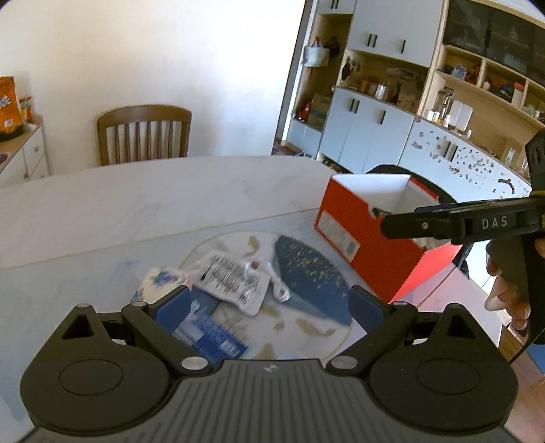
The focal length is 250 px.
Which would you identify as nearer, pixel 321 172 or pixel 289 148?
pixel 321 172

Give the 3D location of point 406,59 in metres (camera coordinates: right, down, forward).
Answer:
(1.199, -1.479, 1.640)

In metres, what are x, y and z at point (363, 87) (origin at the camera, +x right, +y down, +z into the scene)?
(0.972, -1.456, 2.247)

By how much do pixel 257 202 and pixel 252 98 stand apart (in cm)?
99.9

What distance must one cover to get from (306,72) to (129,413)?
339.9cm

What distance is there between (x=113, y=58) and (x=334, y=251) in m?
1.158

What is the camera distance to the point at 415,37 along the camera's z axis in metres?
1.482

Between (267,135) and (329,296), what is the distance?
1.293m

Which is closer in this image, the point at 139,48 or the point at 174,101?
the point at 139,48

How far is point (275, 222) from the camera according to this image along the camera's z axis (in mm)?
473

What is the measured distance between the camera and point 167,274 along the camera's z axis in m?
0.270

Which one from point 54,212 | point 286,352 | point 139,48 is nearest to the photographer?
point 286,352

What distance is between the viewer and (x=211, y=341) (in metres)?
0.244

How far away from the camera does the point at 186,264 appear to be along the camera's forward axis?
347 mm

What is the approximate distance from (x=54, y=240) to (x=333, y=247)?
48.6 cm

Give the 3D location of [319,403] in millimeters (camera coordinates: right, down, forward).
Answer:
(11, 38, 45)

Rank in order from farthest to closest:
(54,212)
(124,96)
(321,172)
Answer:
1. (124,96)
2. (321,172)
3. (54,212)

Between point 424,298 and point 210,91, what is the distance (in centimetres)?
123.8

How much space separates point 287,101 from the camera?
301.4 cm

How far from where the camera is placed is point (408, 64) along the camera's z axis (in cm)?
172.8

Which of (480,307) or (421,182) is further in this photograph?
(421,182)

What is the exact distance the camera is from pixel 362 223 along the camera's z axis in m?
0.377

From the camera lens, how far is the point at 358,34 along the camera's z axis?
6.337 feet
